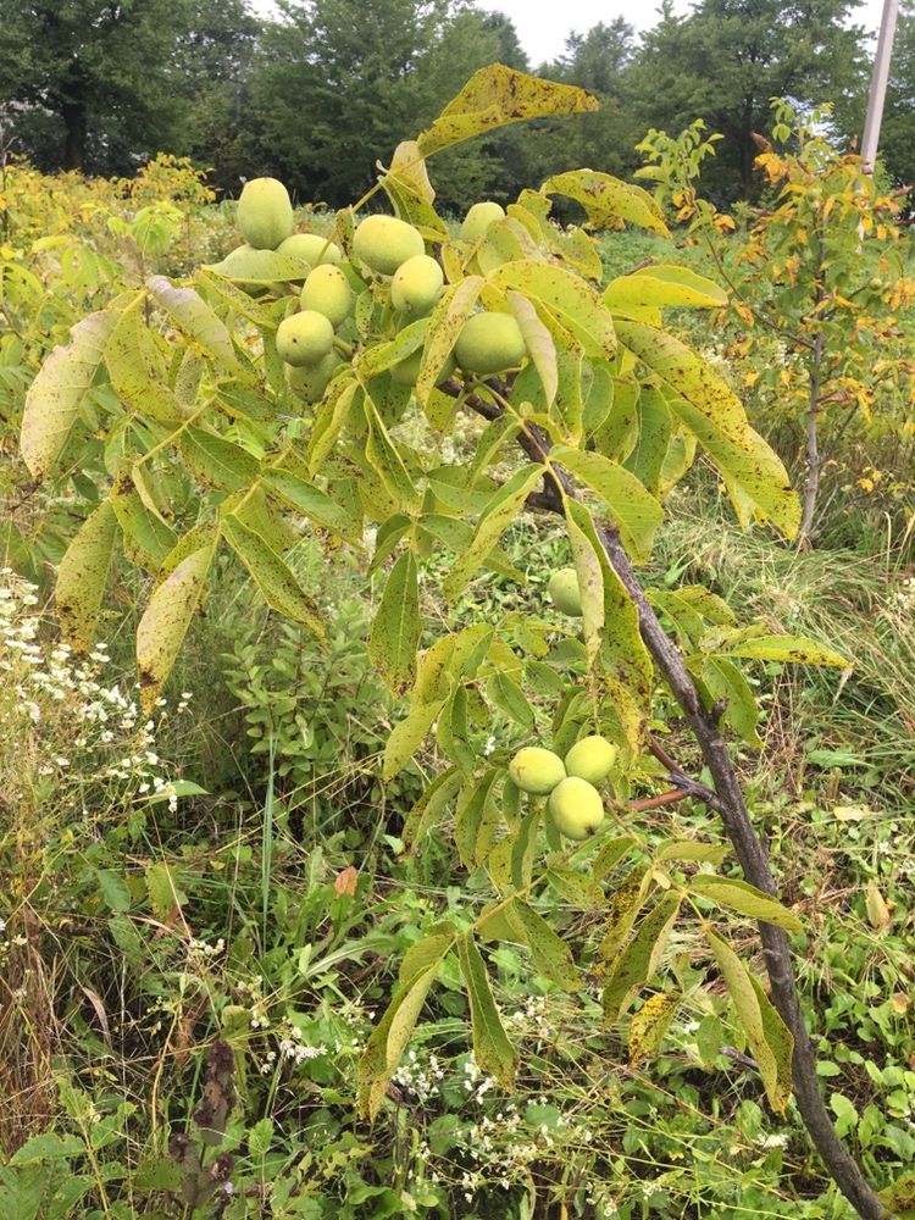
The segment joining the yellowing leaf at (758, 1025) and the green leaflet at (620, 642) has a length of 33.7 centimetres.
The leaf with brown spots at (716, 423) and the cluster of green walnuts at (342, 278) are 29.3 centimetres apart.
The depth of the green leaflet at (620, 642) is 89.2 centimetres.
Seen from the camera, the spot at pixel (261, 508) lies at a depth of 94.9 centimetres.
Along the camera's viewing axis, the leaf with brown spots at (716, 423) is 94.8 centimetres out.
